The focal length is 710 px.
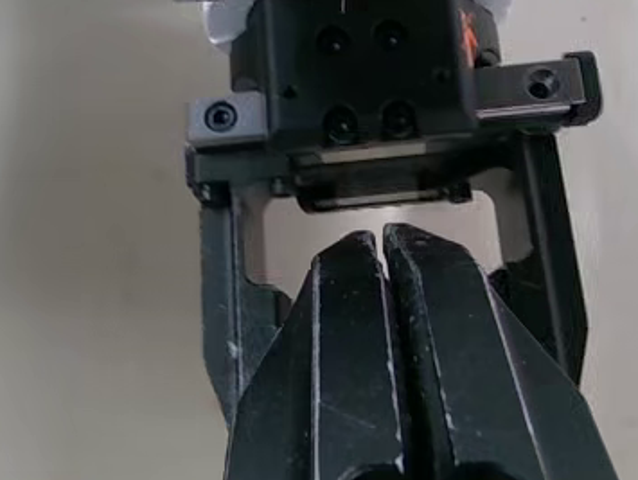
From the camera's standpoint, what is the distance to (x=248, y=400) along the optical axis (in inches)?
2.61

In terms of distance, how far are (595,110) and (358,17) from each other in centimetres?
4.4

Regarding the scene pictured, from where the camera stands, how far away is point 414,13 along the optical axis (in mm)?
106

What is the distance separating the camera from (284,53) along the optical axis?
0.347 feet

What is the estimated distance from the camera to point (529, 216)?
0.120 m

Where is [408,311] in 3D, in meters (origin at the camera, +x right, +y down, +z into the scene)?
(0.009, 0.007, 0.074)

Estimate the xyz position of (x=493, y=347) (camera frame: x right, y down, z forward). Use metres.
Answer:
(0.016, 0.010, 0.067)

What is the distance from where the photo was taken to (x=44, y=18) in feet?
0.728

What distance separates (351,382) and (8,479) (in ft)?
0.513

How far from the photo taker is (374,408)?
0.062 meters

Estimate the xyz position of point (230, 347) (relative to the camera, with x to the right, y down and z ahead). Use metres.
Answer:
(-0.015, 0.018, 0.118)

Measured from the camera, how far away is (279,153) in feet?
0.359

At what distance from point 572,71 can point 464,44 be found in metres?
0.023

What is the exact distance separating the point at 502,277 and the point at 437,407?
0.067 meters

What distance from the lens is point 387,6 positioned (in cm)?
10.5

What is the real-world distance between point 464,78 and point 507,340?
0.051 metres

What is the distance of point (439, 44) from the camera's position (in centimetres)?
10.6

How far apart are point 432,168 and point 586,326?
40 millimetres
